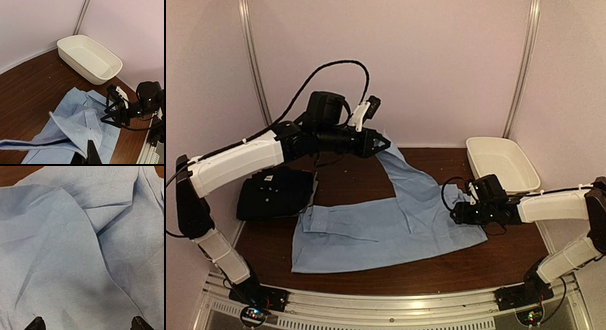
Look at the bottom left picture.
gap fingertips the blue cloth @ (x=74, y=252) (centimetres) ... 6.3
